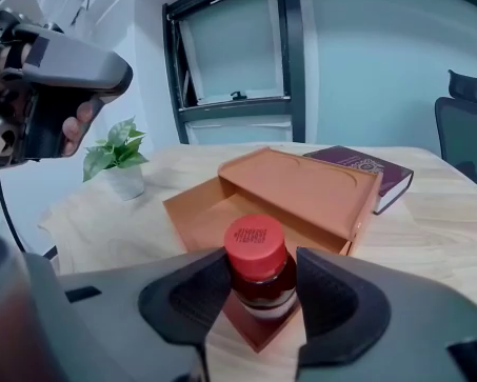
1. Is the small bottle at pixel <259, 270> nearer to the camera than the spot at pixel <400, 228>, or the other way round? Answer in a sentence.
The small bottle at pixel <259, 270> is closer to the camera.
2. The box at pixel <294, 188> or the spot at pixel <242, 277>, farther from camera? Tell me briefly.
Probably the box at pixel <294, 188>.
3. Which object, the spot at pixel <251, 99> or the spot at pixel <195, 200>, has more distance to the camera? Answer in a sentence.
The spot at pixel <251, 99>, it's more distant.
